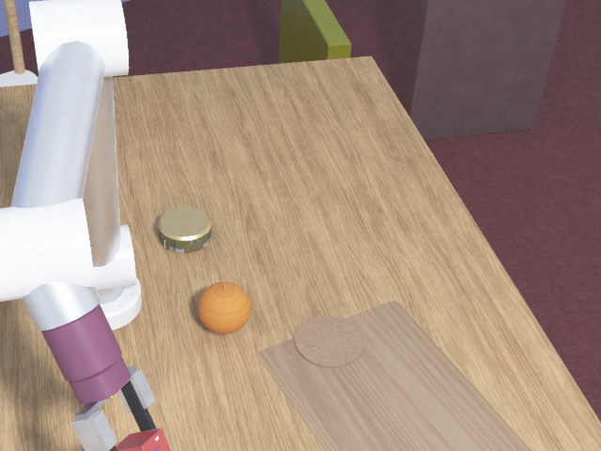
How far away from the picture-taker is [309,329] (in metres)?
1.381

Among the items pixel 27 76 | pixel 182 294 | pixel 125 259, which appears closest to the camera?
pixel 125 259

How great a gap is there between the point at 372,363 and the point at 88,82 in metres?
0.597

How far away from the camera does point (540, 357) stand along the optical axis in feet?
4.498

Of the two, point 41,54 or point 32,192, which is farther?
point 41,54

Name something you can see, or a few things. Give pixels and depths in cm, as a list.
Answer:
- coaster (330,341): 136.5 cm

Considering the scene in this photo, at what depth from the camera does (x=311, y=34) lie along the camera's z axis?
9.046 feet

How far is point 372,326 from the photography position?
55.07 inches

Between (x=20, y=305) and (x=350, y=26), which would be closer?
(x=20, y=305)

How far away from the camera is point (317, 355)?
1342 mm

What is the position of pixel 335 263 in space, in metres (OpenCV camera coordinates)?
(0.056, 0.060, 1.502)

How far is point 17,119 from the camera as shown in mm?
1757

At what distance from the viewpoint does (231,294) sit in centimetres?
133.5

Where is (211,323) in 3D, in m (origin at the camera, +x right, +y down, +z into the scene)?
(-0.125, 0.138, 1.333)

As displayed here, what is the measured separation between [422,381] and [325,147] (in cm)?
57.4

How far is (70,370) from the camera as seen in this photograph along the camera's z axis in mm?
906

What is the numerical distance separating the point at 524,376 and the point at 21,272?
765mm

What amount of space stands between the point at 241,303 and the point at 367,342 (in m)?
0.194
